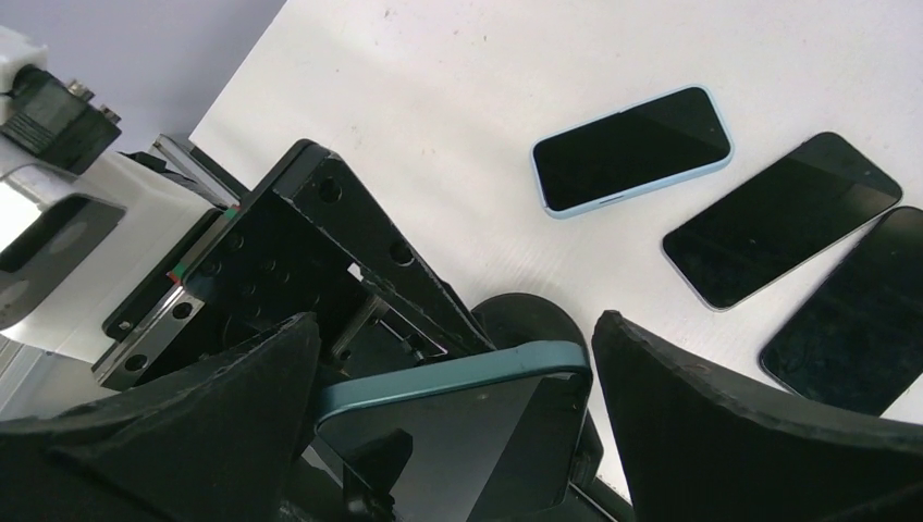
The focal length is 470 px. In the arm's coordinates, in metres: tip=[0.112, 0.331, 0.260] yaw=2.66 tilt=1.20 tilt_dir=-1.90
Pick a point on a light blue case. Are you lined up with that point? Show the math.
Light blue case: at (706, 169)
Where the gripper would land if lowered vertically: (486, 333)
Offset right in the picture ≈ 0.112 m
Offset up in the picture ≈ 0.150 m
Picture right, in the arm's axes = (cos(yaw), sin(yaw)) = (cos(2.66), sin(2.66)) = (-0.886, 0.463)
Picture up, in the arm's axes = (-sin(yaw), cos(yaw)) = (-0.463, -0.886)
Move = offset right × picture right + offset up × picture up = 0.112 × (-0.886, 0.463) + 0.150 × (-0.463, -0.886) = (-0.169, -0.081) m
Target = tip + move = (0.112, 0.331) + (-0.169, -0.081) = (-0.057, 0.250) m
Distance to move = √((-0.169)² + (-0.081)²) = 0.187 m
Lined up (within 0.02 m)? 0.187 ≥ 0.02, so no
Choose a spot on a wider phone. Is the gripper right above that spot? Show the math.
Wider phone: at (844, 352)
Where the gripper would land if lowered vertically: (486, 333)
Offset right in the picture ≈ 0.176 m
Offset up in the picture ≈ 0.006 m (measured in the arm's xy plane; from this camera angle, the point appears below the landing spot)
Picture right, in the arm's axes = (cos(yaw), sin(yaw)) = (cos(2.66), sin(2.66)) = (-0.886, 0.463)
Picture up, in the arm's axes = (-sin(yaw), cos(yaw)) = (-0.463, -0.886)
Move = offset right × picture right + offset up × picture up = 0.176 × (-0.886, 0.463) + 0.006 × (-0.463, -0.886) = (-0.159, 0.076) m
Target = tip + move = (0.112, 0.331) + (-0.159, 0.076) = (-0.047, 0.407) m
Distance to move = √((-0.159)² + 0.076²) = 0.176 m
Lined up (within 0.02 m)? 0.176 ≥ 0.02, so no
